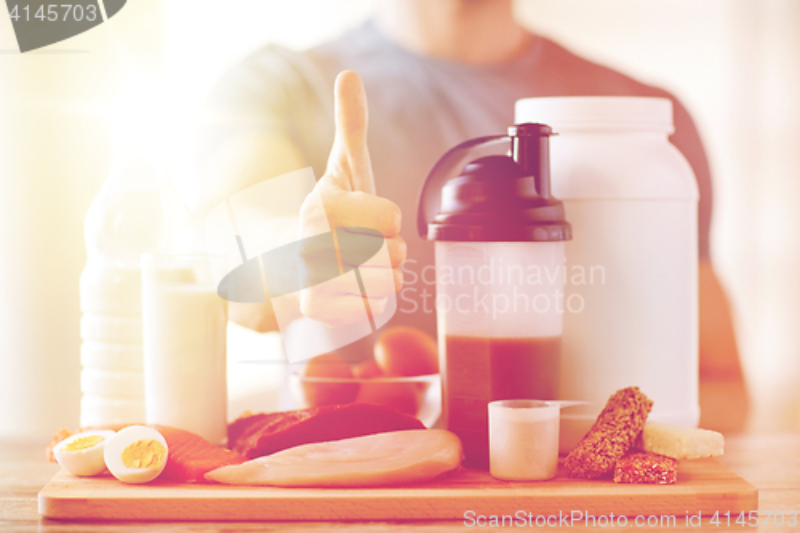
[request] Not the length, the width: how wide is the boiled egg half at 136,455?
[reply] ~4cm
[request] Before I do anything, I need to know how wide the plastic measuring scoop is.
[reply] ~5cm
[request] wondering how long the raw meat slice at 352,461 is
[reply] ~16cm
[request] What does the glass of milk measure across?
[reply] ~6cm
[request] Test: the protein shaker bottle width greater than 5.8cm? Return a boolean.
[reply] true
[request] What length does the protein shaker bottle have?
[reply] ~22cm
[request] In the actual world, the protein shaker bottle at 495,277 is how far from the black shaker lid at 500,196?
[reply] ~6cm
